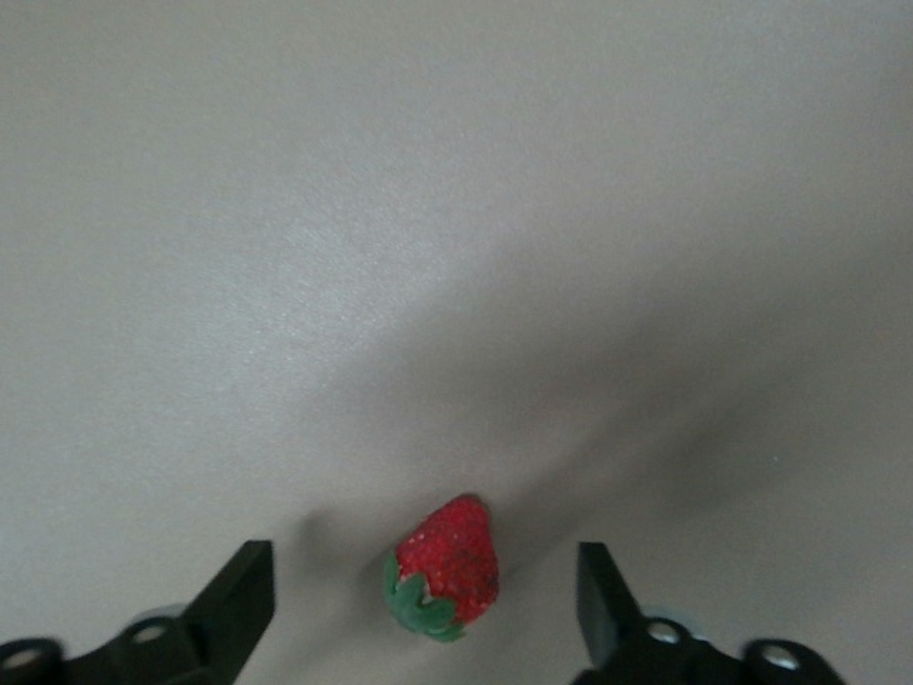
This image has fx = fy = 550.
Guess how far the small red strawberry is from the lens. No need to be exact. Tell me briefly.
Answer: I'd estimate 0.15 meters.
